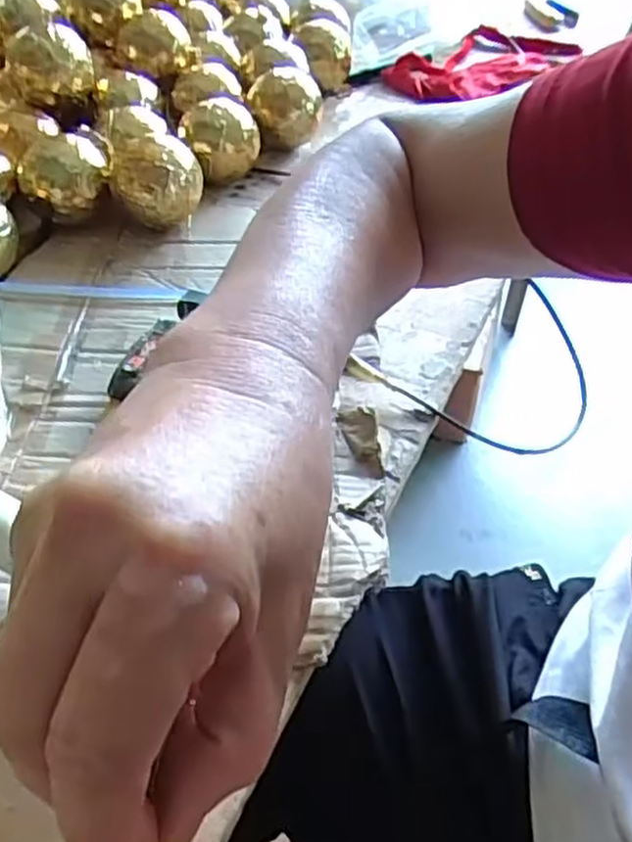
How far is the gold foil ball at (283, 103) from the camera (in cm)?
76.8
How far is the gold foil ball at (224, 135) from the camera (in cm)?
72.4
